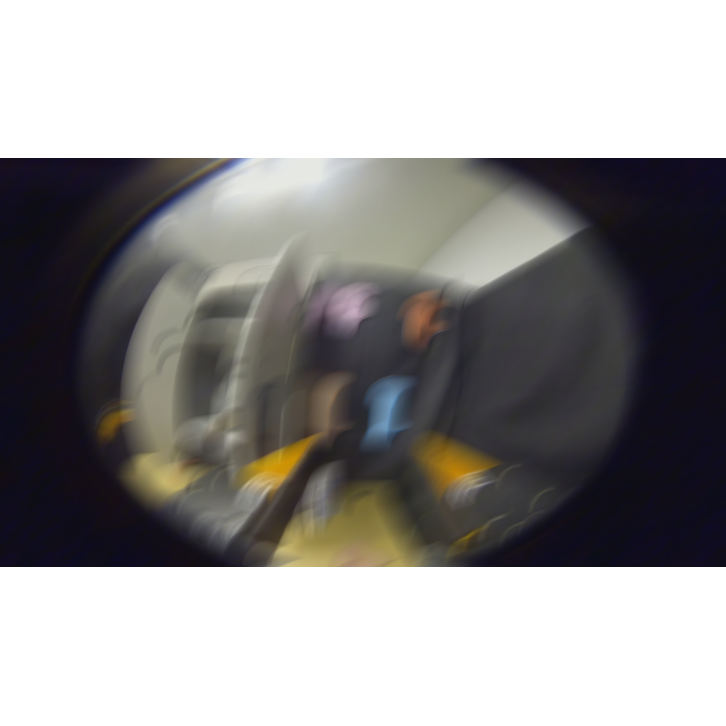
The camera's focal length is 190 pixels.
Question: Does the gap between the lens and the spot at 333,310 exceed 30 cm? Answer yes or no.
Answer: yes

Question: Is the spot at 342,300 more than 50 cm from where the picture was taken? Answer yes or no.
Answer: yes

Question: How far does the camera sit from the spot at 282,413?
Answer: 40.1 cm

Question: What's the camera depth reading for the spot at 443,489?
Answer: 6.7 cm

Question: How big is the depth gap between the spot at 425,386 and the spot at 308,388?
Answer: 27.4 cm

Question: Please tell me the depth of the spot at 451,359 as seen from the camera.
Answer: 88.5 cm

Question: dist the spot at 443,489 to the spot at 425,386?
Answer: 85.4 cm

